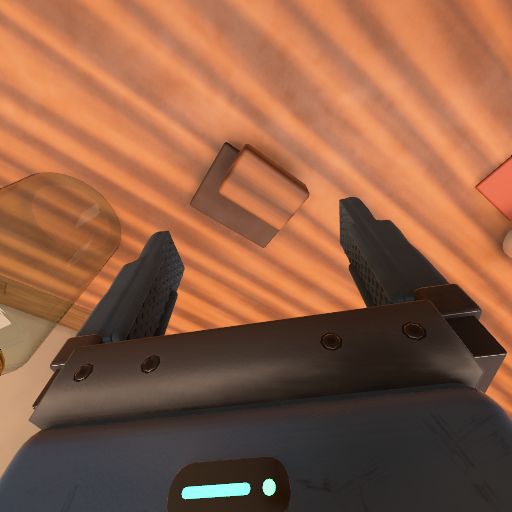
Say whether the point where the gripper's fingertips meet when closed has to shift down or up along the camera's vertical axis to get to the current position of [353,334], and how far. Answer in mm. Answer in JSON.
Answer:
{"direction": "down", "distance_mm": 29}

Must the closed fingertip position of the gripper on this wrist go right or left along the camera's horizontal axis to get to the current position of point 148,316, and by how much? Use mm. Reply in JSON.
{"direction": "left", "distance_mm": 46}

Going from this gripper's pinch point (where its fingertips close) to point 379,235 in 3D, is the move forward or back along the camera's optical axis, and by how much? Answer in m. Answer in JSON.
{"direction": "back", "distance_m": 0.048}

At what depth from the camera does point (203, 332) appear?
69 millimetres

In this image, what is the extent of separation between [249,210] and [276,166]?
0.059m

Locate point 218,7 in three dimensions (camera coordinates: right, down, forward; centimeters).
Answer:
(-3.8, -25.1, 26.7)

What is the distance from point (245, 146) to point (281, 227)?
103 mm

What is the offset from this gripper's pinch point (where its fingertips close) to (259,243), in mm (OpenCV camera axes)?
(5, -8, 251)

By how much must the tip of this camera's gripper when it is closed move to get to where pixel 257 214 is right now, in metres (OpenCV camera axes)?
(0.002, -0.039, 0.166)

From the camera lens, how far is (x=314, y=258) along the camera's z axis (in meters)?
0.441

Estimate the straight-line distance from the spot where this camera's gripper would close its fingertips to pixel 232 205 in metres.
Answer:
0.227

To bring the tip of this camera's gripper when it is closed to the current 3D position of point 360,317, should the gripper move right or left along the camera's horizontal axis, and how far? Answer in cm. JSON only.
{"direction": "right", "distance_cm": 2.5}

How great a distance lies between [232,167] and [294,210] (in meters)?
0.087

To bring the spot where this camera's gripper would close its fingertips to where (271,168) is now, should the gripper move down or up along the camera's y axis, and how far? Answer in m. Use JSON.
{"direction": "up", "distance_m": 0.084}

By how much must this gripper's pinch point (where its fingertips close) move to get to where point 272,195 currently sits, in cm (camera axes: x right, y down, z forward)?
(1.9, -5.8, 15.2)

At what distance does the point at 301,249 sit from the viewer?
1.415ft

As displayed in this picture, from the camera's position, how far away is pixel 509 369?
618 millimetres

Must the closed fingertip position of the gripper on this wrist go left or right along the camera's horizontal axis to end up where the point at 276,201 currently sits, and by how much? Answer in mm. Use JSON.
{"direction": "right", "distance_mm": 24}

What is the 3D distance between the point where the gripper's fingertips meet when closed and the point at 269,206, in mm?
167

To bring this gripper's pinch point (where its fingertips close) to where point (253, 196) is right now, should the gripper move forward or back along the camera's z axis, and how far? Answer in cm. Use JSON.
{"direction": "forward", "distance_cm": 15.3}
